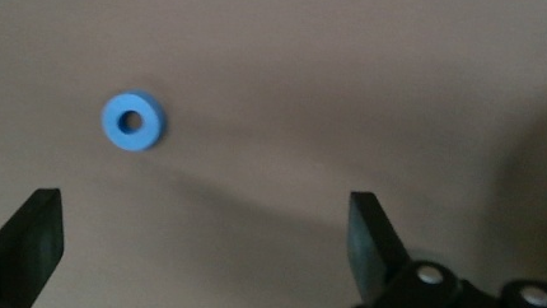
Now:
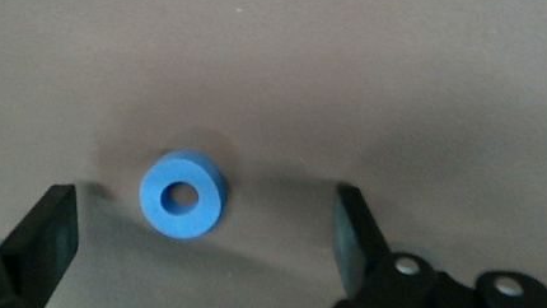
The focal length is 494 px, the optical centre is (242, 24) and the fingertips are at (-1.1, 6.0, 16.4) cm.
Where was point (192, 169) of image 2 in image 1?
[139, 102]
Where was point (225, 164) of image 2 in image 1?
[164, 98]
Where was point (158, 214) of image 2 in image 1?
[115, 133]
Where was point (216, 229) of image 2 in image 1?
[160, 143]
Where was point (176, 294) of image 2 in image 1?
[134, 192]
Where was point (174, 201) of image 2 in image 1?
[126, 124]
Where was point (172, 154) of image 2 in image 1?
[124, 92]
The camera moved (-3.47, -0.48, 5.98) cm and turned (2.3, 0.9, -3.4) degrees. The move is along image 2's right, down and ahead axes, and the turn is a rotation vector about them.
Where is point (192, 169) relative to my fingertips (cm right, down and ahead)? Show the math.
In image 1: (139, 102)
Lens distortion: small
Without the rotation = (139, 102) rotated by (-2.3, -0.9, 3.4) degrees = (125, 116)
Parallax in x = 125 - 192 = -67 px
Pixels from centre = 125 - 242 = -117 px
Depth = (focal length * move right - pixels from centre * move ahead) / parallax = (494 * (-3.47) - (-117) * 5.98) / (-67) = (-1714.18 - (-699.66)) / (-67) = -1014.52 / (-67) = 15.1 cm
Right of the camera = (x - centre x) * depth / focal length = (192 - 242) * 15.1 / 494 = -1.5 cm
Down from the camera = (y - centre y) * depth / focal length = (169 - 24) * 15.1 / 494 = 4.4 cm
From the fingertips = (right, down, depth) - fingertips = (-1.5, 4.4, 15.1) - (-1.1, 6.0, 16.4) = (-0.4, -1.6, -1.3) cm
Would the fingertips close on that exact spot? maybe
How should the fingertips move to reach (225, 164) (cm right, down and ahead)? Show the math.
In image 1: (164, 98)
Lens distortion: small
Without the rotation = (164, 98) rotated by (-2.3, -0.9, 3.4) degrees = (151, 114)
Parallax in x = 151 - 225 = -74 px
Pixels from centre = 151 - 242 = -91 px
Depth = (focal length * move right - pixels from centre * move ahead) / parallax = (494 * (-3.47) - (-91) * 5.98) / (-74) = (-1714.18 - (-544.18)) / (-74) = -1170 / (-74) = 15.8 cm
Right of the camera = (x - centre x) * depth / focal length = (225 - 242) * 15.8 / 494 = -0.5 cm
Down from the camera = (y - centre y) * depth / focal length = (164 - 24) * 15.8 / 494 = 4.5 cm
From the fingertips = (right, down, depth) - fingertips = (-0.5, 4.5, 15.8) - (-1.1, 6.0, 16.4) = (0.6, -1.5, -0.6) cm
Would the fingertips close on that exact spot? maybe
